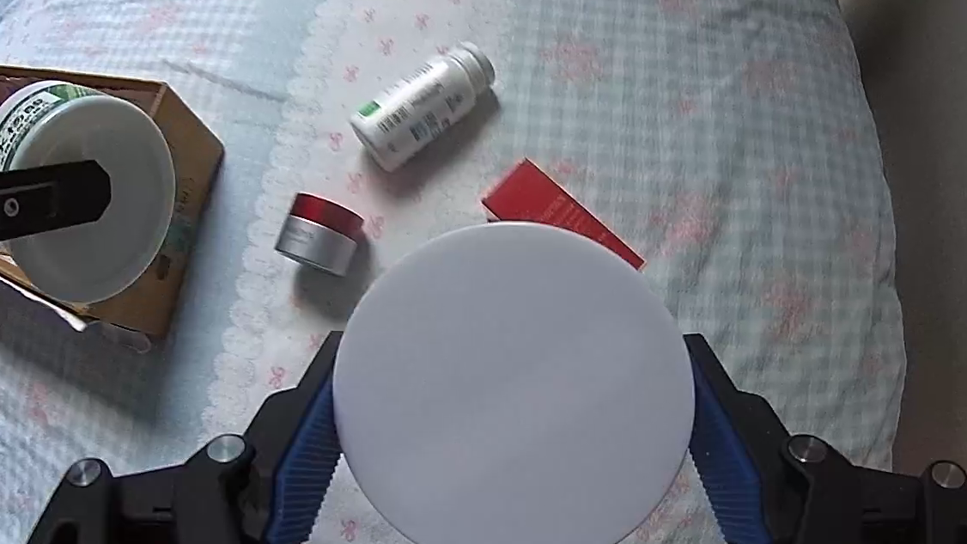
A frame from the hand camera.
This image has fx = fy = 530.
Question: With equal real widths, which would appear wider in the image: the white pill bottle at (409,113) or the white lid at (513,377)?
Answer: The white lid

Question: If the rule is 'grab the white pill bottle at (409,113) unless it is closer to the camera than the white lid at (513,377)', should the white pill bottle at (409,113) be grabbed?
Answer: Yes

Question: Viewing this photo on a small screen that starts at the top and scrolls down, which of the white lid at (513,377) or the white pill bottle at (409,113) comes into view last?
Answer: The white lid

